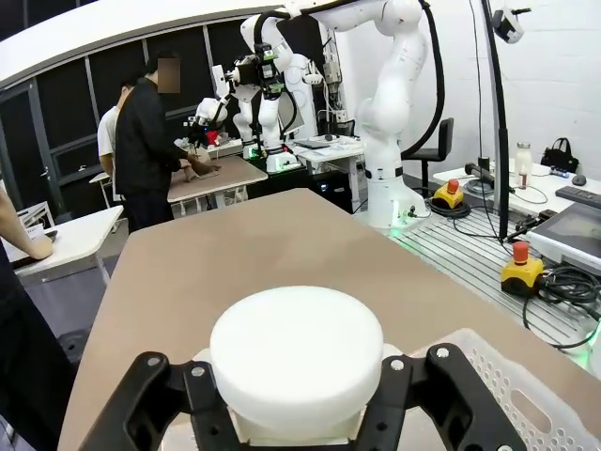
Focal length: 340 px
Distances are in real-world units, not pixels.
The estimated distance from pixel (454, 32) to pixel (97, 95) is 4.705 m.
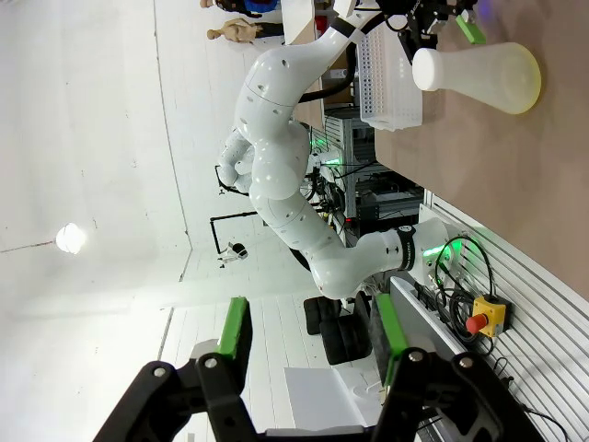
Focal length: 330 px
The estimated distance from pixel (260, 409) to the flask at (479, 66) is 2.477 m.
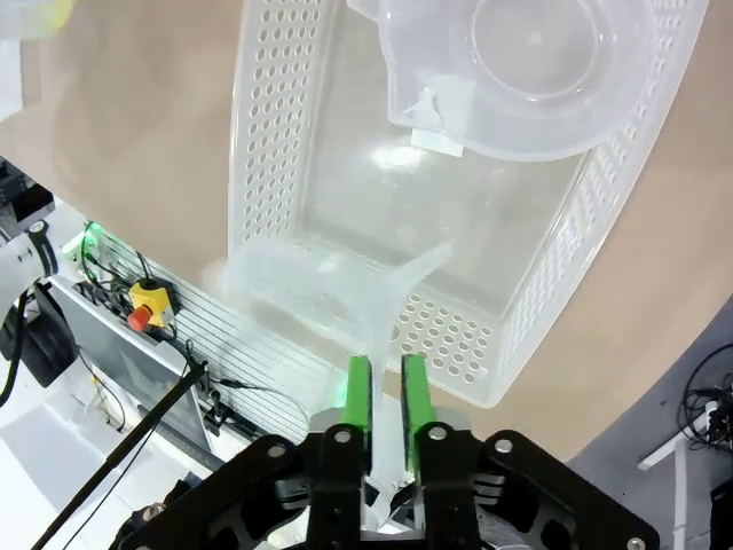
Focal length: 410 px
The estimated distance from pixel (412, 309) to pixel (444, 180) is 0.104 m.
